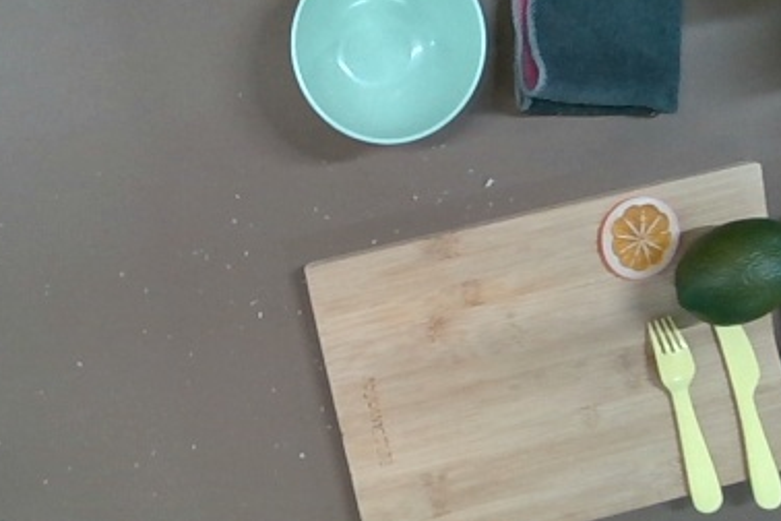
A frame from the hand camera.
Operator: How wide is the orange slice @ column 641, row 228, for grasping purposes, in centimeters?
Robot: ~5.7 cm
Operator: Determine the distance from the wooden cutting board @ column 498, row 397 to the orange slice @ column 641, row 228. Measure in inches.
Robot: ~6.1 in
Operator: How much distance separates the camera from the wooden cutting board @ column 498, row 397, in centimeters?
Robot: ~57.3 cm
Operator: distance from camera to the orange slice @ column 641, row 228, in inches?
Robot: ~21.8 in
